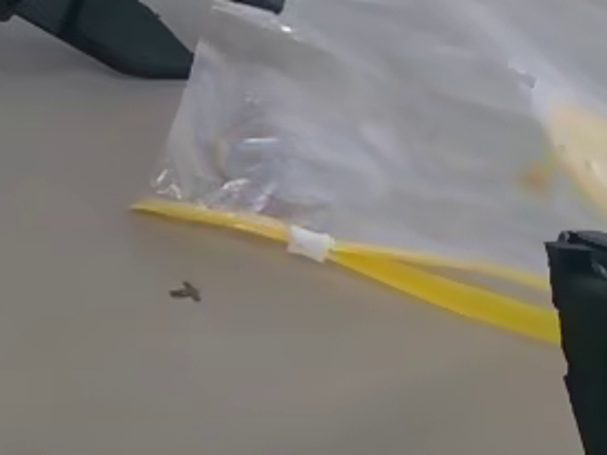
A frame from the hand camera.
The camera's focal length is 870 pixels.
Q: Using depth, how far is point (108, 245) from point (302, 282) (m)?
A: Looks like 0.058 m.
Q: Please compute the straight-line distance between point (335, 234) and point (597, 300). In m, please.
A: The distance is about 0.186 m.
Q: Straight-line distance, point (249, 251) to point (399, 322) (m)?
A: About 0.048 m apart.
Q: Depth-wise, point (597, 300) or point (108, 245): which comes first?
A: Point (597, 300) sits closer.
Q: Need depth of point (399, 322) from the camera. In m, please.
A: About 0.262 m from the camera.
Q: What's the camera depth reading for point (249, 251) (m)?
A: Roughly 0.264 m.
Q: Point (335, 234) is less than 0.2 m from camera, true?
A: no
